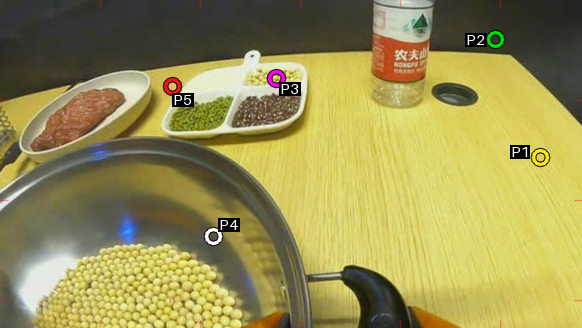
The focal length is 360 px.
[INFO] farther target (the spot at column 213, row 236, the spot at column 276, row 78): The spot at column 276, row 78
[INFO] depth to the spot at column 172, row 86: 48.7 cm
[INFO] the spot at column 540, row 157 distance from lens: 26.2 cm
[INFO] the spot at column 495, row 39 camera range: 43.3 cm
